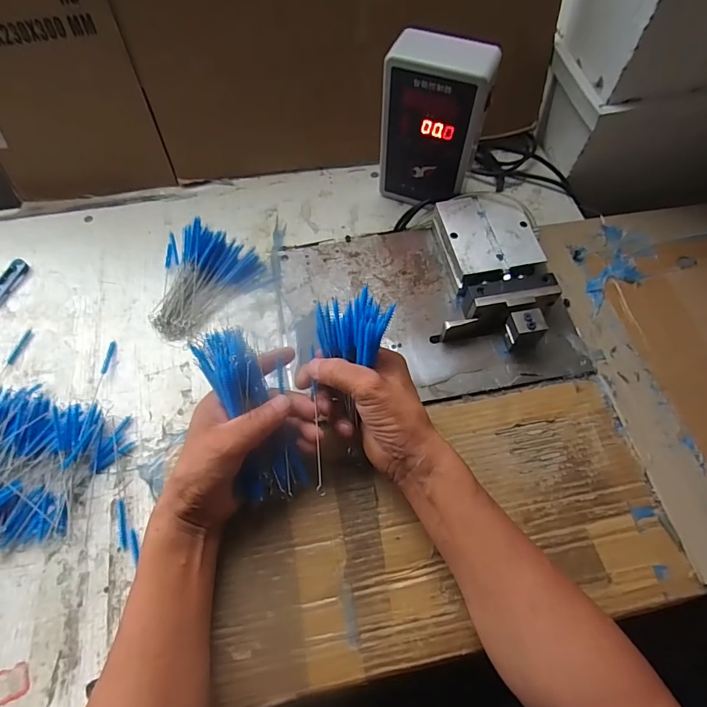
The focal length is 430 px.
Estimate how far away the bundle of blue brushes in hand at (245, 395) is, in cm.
37.5
